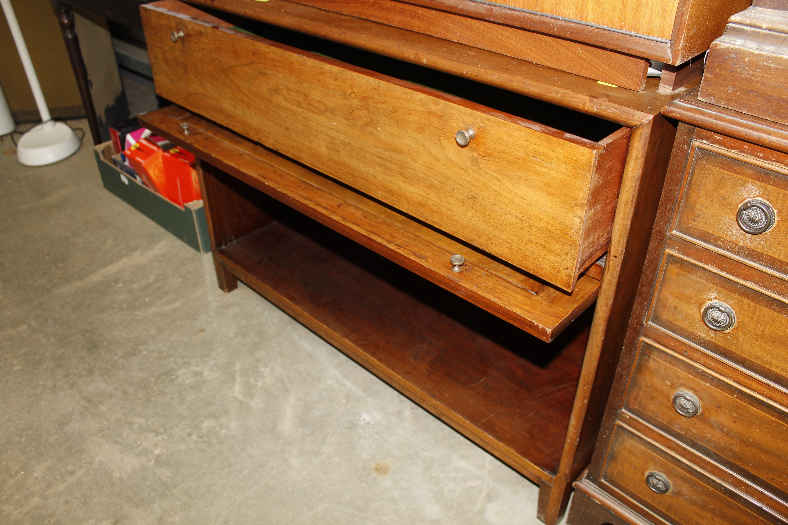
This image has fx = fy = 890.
Q: Estimate the physical length of the white lamp base from the picture.
A: 22 cm
